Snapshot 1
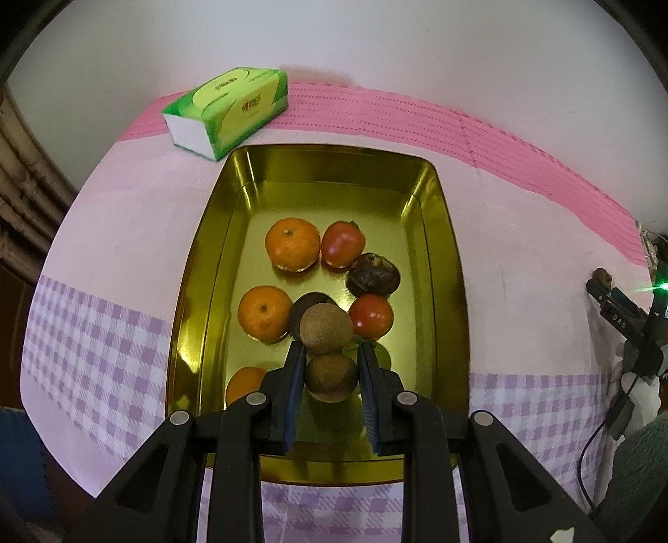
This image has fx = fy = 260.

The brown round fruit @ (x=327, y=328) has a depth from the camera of 118 mm.
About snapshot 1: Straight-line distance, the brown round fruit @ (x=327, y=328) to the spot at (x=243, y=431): 65 mm.
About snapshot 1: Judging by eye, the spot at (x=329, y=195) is 225 mm from the camera.
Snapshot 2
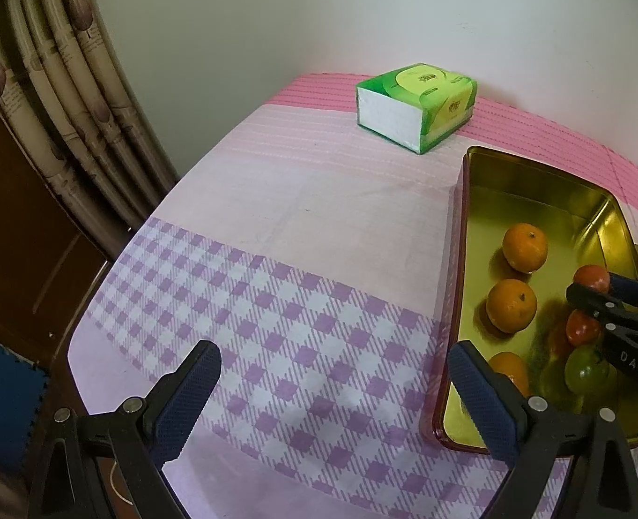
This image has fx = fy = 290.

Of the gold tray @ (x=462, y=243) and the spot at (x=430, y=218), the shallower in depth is the gold tray @ (x=462, y=243).
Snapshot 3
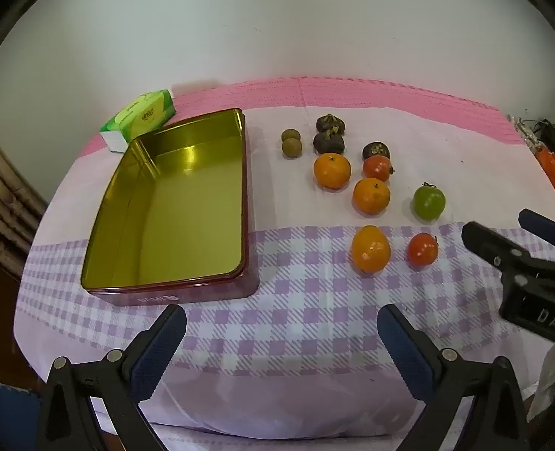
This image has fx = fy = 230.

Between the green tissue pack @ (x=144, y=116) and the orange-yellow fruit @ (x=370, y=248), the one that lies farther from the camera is the green tissue pack.
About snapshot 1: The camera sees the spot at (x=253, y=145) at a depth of 184 mm.
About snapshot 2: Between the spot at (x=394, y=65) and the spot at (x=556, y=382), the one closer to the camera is the spot at (x=556, y=382).
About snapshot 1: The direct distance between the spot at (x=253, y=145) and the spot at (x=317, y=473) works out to 240 mm.
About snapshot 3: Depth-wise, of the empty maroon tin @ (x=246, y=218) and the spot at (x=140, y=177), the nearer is the empty maroon tin @ (x=246, y=218).
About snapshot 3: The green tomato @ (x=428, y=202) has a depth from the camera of 195 mm.
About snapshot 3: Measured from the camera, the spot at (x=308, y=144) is 291 mm away.
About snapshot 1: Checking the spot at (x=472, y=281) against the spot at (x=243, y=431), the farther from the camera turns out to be the spot at (x=472, y=281).
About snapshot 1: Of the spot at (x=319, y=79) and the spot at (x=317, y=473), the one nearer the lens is the spot at (x=317, y=473).
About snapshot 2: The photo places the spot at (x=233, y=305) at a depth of 215 mm.
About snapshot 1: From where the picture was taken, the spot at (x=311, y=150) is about 194 mm away.
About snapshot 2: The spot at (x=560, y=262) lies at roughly 189 mm from the camera.
